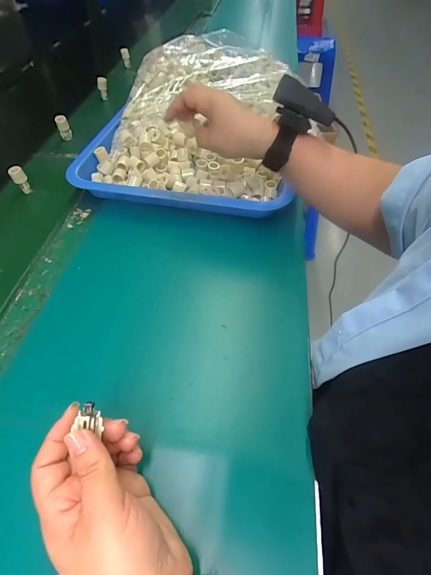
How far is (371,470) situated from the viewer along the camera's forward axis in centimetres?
18.1

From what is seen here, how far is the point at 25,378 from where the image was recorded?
0.334 meters

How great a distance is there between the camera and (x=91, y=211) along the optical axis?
1.569 feet

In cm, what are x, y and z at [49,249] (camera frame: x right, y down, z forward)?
(-22.8, -5.3, 43.2)

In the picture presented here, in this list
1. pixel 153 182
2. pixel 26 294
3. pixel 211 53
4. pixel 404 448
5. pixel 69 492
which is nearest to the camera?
pixel 404 448

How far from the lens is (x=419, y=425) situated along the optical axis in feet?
0.575

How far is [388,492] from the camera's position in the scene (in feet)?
0.551

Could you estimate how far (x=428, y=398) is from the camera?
179mm

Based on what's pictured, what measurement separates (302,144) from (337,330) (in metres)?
0.220

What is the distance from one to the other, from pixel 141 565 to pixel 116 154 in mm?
504

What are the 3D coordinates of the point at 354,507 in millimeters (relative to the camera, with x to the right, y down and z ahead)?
(81, 129, 186)

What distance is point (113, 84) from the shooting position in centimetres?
91.0

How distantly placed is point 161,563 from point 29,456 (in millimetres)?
189

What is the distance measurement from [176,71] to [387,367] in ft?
2.156

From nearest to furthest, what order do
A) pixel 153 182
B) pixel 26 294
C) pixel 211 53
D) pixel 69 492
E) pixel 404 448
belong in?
pixel 404 448
pixel 69 492
pixel 26 294
pixel 153 182
pixel 211 53

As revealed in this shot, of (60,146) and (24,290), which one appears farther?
(60,146)

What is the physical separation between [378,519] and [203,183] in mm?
432

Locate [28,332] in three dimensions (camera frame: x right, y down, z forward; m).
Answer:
(-0.213, 0.051, 0.357)

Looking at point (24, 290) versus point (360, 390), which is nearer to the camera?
point (360, 390)

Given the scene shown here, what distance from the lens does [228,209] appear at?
1.414 ft

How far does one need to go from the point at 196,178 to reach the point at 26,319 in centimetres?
30.5

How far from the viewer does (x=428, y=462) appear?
0.532ft
